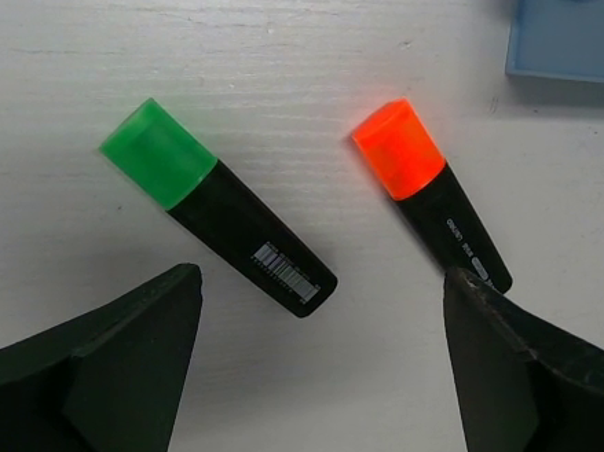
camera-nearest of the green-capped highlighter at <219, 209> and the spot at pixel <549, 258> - the green-capped highlighter at <219, 209>
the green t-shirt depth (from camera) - can't see any green t-shirt
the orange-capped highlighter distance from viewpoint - 0.218 metres
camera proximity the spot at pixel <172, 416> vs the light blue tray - the spot at pixel <172, 416>
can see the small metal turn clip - no
